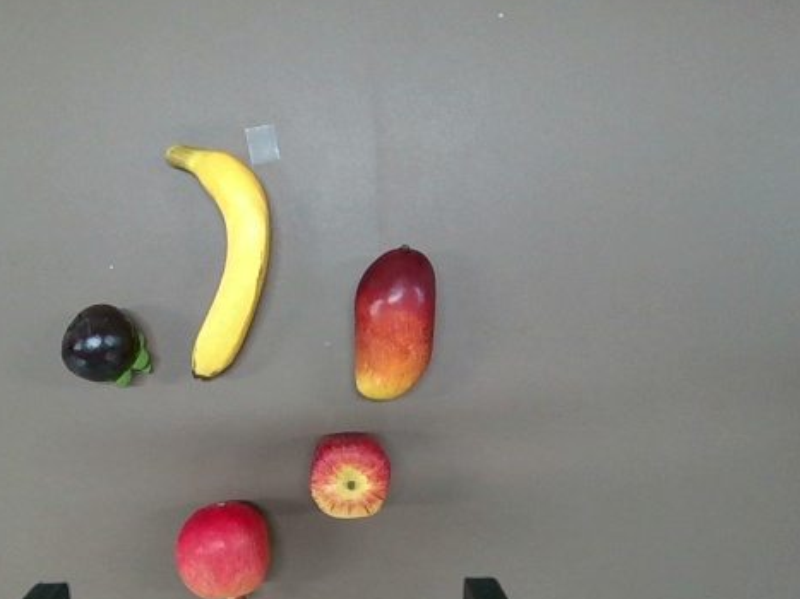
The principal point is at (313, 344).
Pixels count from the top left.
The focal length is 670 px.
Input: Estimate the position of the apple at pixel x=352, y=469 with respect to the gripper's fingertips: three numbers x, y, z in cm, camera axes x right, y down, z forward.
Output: (4.0, 3.4, 34.8)
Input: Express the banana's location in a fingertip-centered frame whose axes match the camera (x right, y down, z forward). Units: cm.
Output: (-5.2, -18.4, 35.2)
